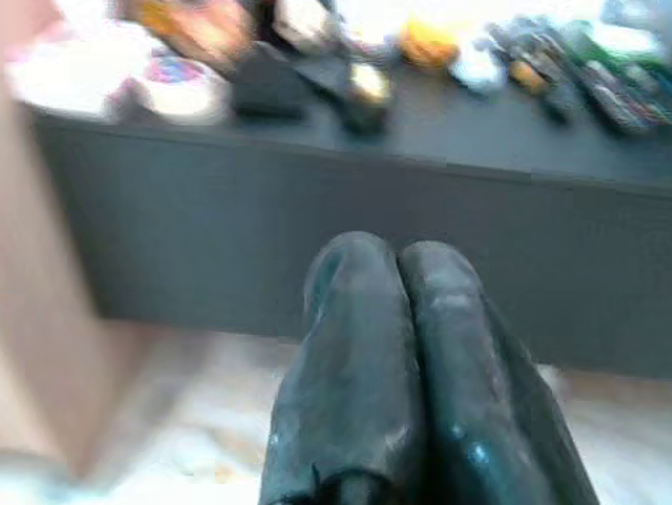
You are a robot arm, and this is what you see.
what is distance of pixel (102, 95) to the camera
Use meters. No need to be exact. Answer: 0.62 meters
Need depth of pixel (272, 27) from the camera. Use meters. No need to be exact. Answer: 0.84 meters
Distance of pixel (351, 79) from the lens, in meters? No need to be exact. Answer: 0.64 meters
